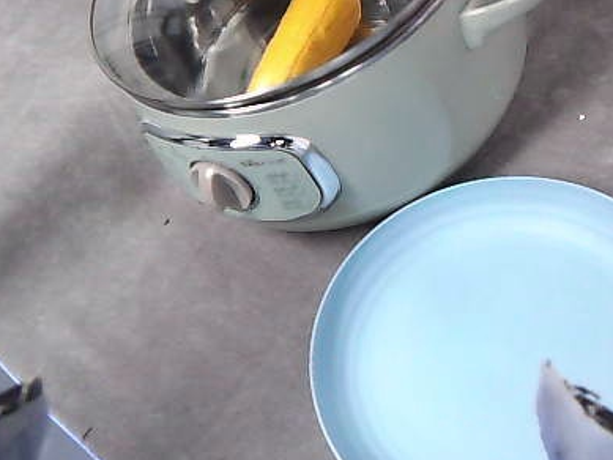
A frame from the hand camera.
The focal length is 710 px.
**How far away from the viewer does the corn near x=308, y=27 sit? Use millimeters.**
447 millimeters

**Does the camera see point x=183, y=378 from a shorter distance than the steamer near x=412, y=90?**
Nope

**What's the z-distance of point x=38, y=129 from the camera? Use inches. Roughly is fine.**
25 inches

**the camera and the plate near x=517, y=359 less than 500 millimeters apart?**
Yep

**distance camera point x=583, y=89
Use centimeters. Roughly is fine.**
45 centimeters

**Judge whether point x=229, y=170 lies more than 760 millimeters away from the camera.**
Nope

